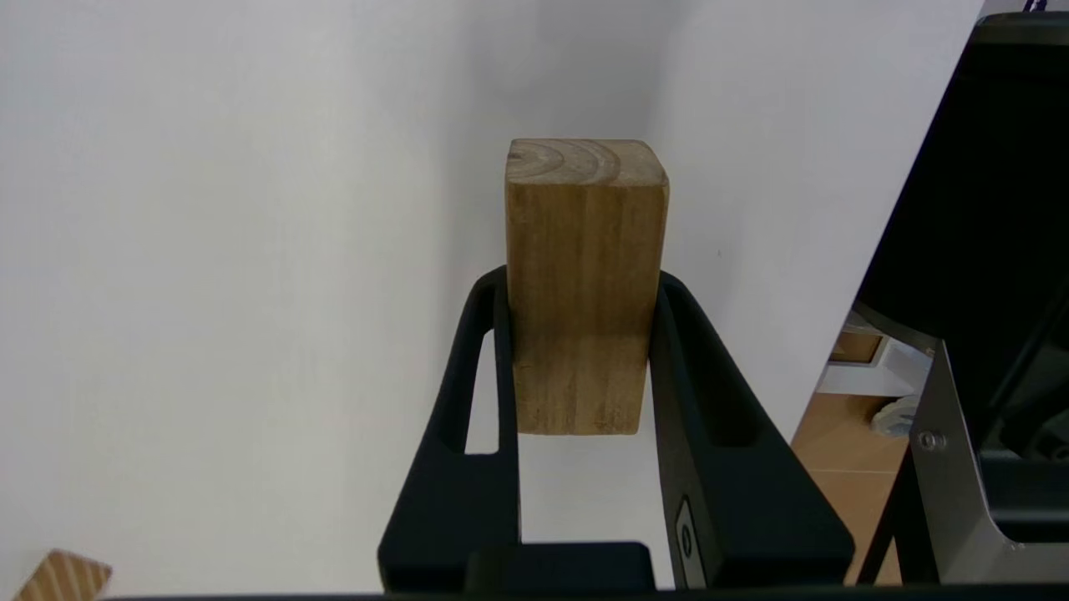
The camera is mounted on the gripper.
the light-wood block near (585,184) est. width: 2.8 centimeters
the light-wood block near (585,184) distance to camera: 9.2 centimeters
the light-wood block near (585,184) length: 6.2 centimeters
